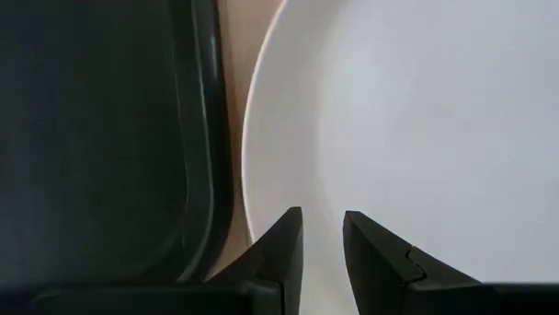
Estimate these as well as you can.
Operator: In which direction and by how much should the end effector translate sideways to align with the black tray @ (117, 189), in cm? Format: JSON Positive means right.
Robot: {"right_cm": -9.8}
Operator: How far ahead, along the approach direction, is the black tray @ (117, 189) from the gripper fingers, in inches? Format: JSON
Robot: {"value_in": 1.4}
